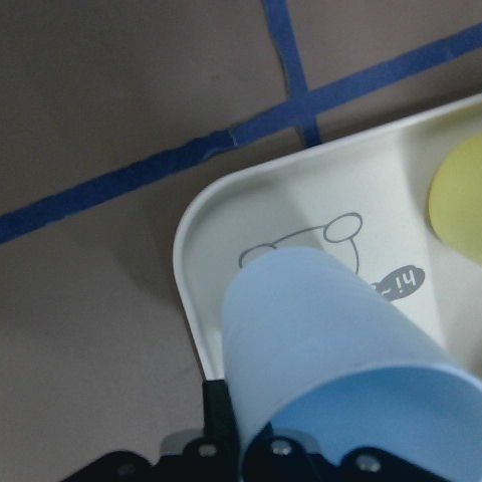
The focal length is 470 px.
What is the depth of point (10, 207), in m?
0.168
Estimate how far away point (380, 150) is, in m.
0.193
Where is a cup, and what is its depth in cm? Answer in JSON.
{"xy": [326, 364], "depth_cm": 12.0}
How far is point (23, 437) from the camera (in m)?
0.193
